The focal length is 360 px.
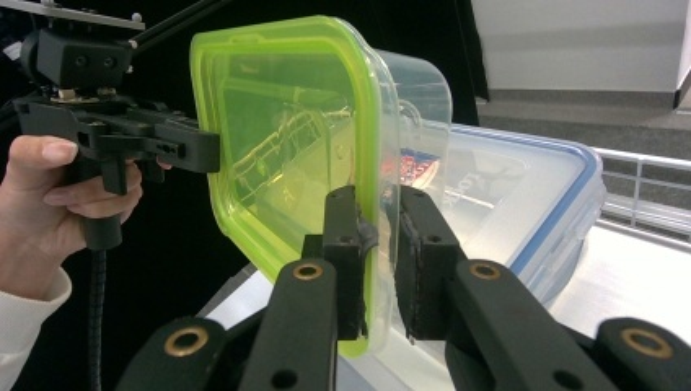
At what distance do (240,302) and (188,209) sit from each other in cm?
67.2

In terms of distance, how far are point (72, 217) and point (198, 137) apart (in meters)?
0.14

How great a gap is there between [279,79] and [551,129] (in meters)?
1.80

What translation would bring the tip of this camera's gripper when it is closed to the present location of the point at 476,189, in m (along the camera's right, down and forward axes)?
(0.058, -0.009, 0.068)

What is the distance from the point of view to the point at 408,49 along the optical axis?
1423 mm

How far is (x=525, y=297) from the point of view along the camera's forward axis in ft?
0.20

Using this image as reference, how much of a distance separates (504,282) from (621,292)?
0.17m

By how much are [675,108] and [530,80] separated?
59.3 cm

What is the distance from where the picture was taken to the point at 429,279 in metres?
0.07

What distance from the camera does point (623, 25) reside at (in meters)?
1.42

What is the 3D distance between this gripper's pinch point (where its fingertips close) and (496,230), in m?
0.07

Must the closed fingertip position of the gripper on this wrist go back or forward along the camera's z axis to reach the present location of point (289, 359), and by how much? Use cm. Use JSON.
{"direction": "back", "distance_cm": 6.5}

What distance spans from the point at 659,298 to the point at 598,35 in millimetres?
1764

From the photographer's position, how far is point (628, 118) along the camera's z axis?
1505 millimetres

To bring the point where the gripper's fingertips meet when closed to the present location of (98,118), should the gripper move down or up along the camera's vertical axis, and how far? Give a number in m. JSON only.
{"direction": "up", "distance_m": 0.052}

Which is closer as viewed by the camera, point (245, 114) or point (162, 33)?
point (245, 114)

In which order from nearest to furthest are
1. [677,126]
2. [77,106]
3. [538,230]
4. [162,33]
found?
1. [538,230]
2. [77,106]
3. [162,33]
4. [677,126]

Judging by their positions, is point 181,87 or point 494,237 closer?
point 494,237

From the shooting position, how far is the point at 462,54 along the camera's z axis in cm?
130.5

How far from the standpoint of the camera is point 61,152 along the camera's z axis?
195mm

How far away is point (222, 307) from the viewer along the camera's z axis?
596mm

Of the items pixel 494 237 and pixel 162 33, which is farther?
pixel 162 33

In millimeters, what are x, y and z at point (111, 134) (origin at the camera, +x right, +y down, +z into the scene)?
(-133, -35, 200)

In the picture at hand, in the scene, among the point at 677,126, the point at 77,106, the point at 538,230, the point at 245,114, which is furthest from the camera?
the point at 677,126

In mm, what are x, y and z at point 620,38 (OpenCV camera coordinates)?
(1138, -649, 1454)

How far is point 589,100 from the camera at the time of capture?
5.498 feet

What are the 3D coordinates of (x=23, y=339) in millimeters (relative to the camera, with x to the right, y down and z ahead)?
(-255, 115, 280)
